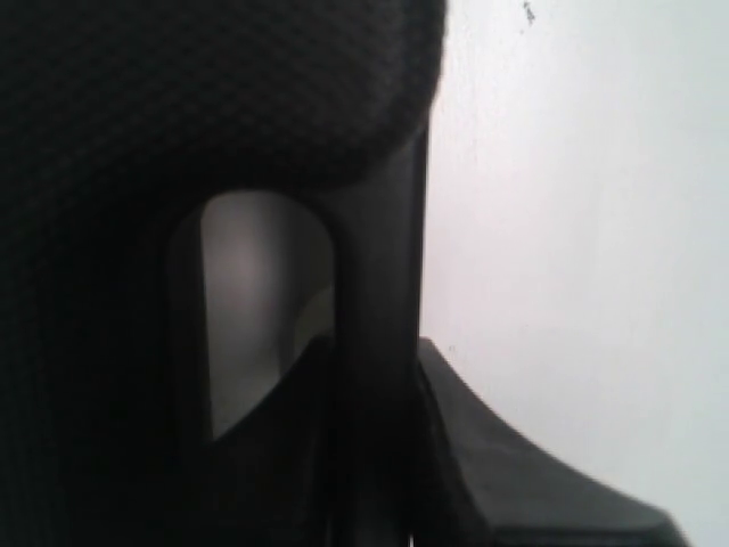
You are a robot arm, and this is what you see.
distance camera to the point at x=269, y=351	13 cm
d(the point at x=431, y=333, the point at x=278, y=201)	5 cm
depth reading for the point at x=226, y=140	6 cm
